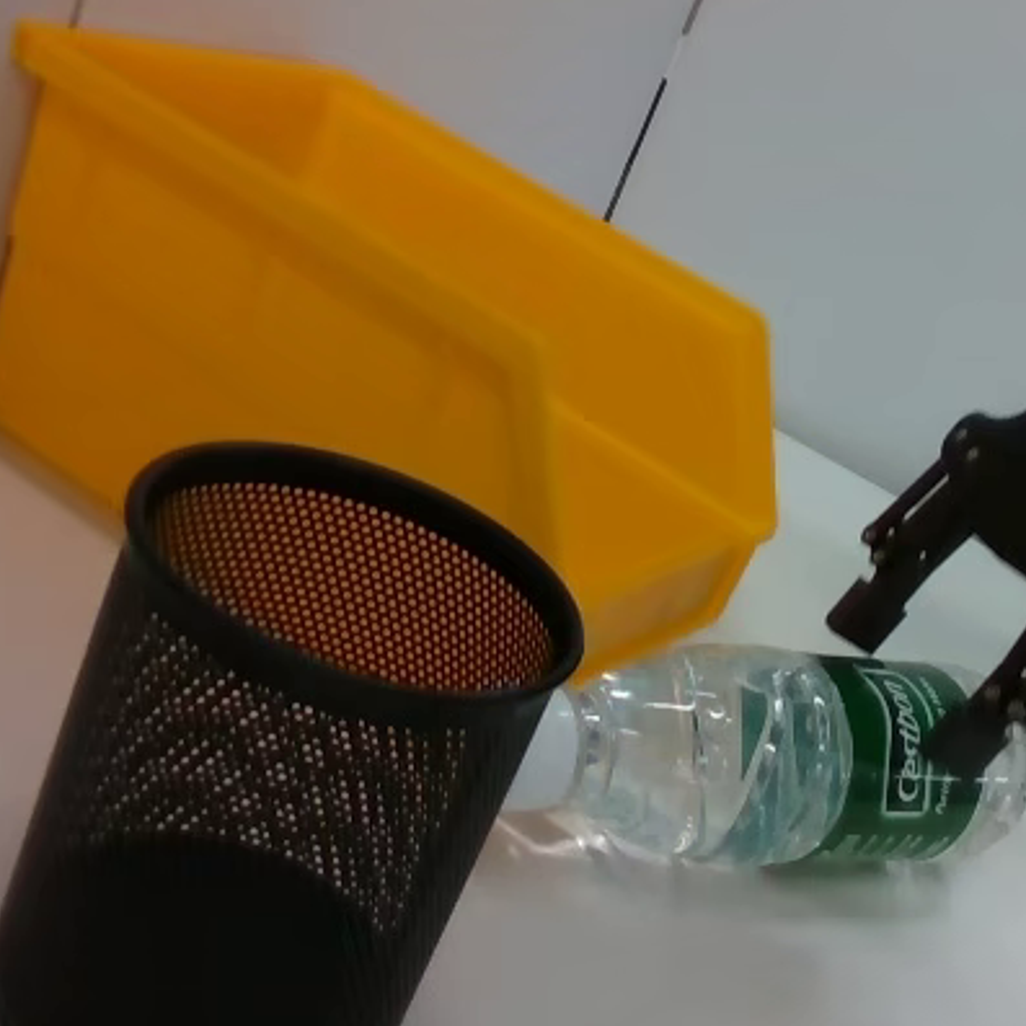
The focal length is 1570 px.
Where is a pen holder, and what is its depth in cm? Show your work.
Pixel: (259, 833)
Opposite edges: (58, 739), (473, 865)
Apparent size = √((473 − 58)² + (865 − 739)²) = 434 px
Actual size ≈ 7.6 cm
Distance from the camera = focal length × actual size / apparent size = 1570 × 7.6 / 434 = 27.5 cm
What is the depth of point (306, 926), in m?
0.278
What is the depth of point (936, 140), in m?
0.794
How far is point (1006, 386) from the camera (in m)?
0.822
